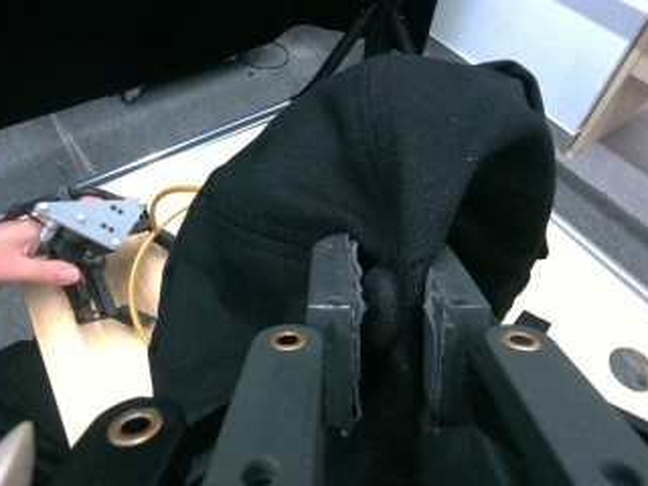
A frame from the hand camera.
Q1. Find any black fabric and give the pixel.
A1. (393, 294)

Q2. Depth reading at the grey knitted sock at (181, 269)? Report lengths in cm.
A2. I can't spot any grey knitted sock.

